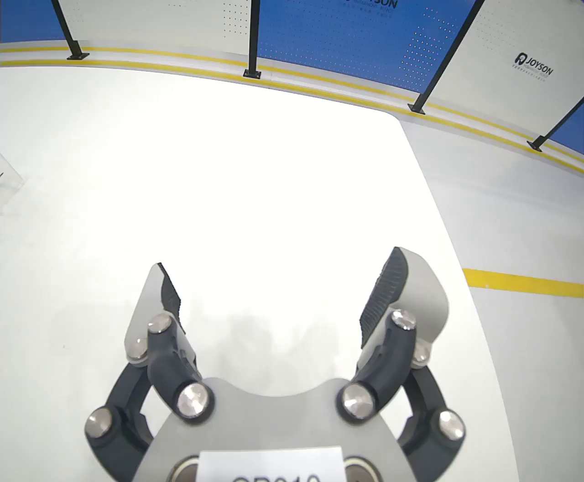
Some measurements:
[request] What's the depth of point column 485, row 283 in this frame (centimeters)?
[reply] About 109.2 centimeters.
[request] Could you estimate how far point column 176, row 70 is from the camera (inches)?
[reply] I'd say 64.8 inches.
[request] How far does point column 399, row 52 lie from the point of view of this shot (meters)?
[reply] Looks like 1.508 meters.
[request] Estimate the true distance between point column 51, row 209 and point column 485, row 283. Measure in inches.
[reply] Roughly 63.0 inches.
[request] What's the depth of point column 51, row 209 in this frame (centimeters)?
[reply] Somewhere near 21.8 centimeters.
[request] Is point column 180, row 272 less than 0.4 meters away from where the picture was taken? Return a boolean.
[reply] true
